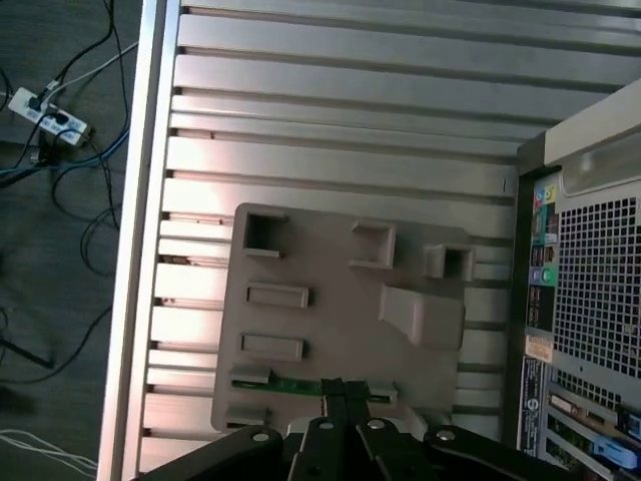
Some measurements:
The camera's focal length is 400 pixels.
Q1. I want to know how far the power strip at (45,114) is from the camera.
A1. 1112 mm

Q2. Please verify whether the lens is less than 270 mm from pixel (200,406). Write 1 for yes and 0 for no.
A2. 0

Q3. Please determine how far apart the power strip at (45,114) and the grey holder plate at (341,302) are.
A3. 1173 mm

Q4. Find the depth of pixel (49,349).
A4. 1176 mm

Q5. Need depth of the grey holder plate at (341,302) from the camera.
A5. 361 mm

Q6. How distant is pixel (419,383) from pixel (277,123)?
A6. 274 mm

